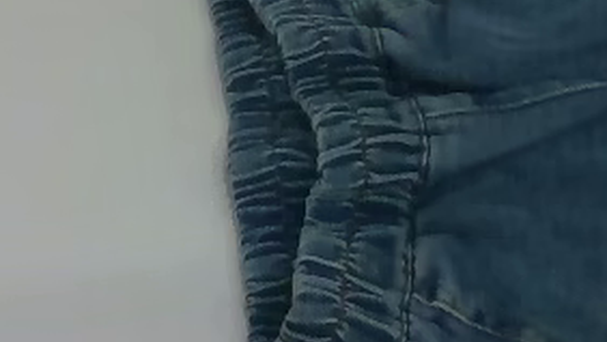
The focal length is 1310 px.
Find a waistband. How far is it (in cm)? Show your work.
Location: (317, 194)
Endpoints: (231, 182), (428, 159)
Apparent size = √((428 - 231)² + (182 - 159)²) = 198 px
Real size ≈ 7.7 cm
Distance = focal length × real size / apparent size = 1310 × 7.7 / 198 = 50.9 cm
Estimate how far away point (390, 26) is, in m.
0.55
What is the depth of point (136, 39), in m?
0.58
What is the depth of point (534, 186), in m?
0.51
